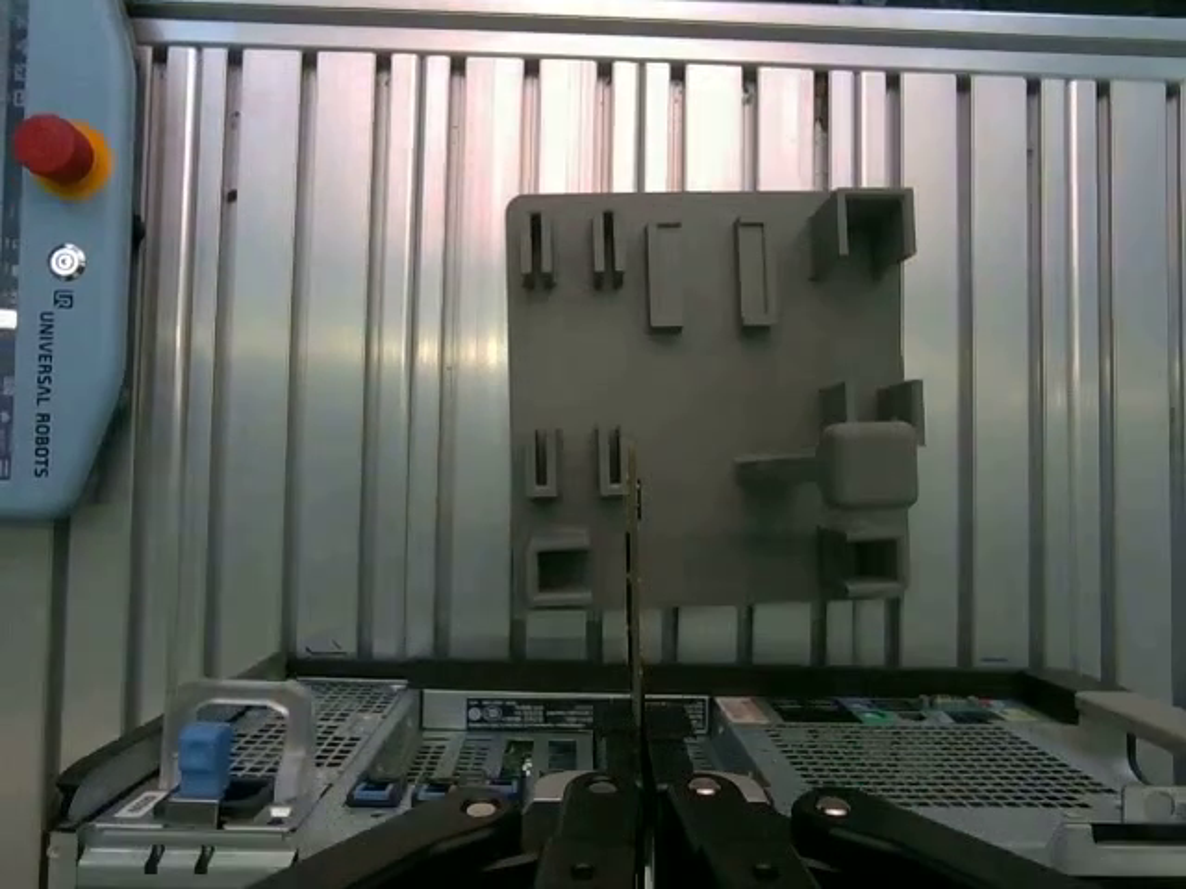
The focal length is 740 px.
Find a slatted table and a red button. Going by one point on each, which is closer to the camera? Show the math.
Slatted table: pixel (336, 371), depth ≈ 38.4 cm
Red button: pixel (54, 150), depth ≈ 33.2 cm
Depths: 33.2 < 38.4
Closer: red button
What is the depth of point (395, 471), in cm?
38.3
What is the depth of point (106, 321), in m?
0.349
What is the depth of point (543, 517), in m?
0.379
